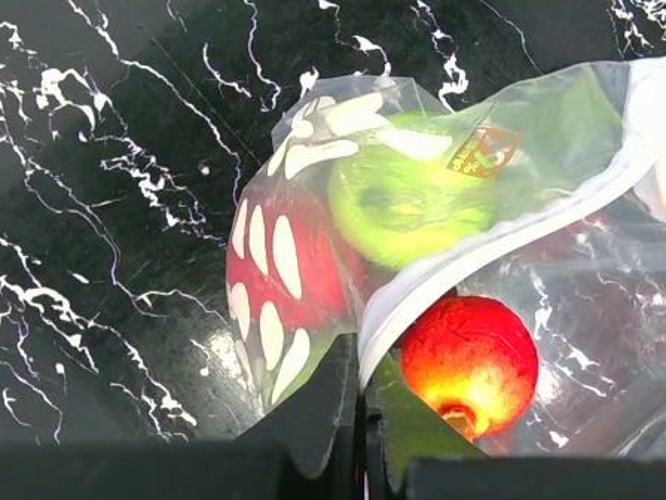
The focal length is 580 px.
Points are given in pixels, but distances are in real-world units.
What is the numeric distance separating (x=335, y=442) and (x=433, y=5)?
332mm

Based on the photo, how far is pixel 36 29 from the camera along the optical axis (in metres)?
0.36

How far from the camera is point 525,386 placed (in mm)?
138

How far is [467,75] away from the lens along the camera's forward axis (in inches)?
14.10

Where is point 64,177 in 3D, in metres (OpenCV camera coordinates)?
(-0.162, -0.043, 0.363)

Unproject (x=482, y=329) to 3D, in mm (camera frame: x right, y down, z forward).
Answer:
(36, 19, 137)

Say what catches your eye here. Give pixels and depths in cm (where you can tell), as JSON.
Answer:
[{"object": "red apple", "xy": [471, 362], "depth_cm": 13.4}, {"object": "green apple", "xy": [406, 198]}]

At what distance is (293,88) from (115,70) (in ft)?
0.35

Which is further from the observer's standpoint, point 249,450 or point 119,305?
point 119,305

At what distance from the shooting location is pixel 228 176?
36.3cm

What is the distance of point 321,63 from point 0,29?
0.19 m

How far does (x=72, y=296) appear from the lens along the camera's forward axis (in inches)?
14.53

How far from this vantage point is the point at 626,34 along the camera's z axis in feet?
1.17

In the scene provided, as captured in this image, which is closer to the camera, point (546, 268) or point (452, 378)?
point (452, 378)

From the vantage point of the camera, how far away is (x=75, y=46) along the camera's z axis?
0.36 meters

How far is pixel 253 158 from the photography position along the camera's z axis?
362mm

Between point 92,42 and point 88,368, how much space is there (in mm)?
199
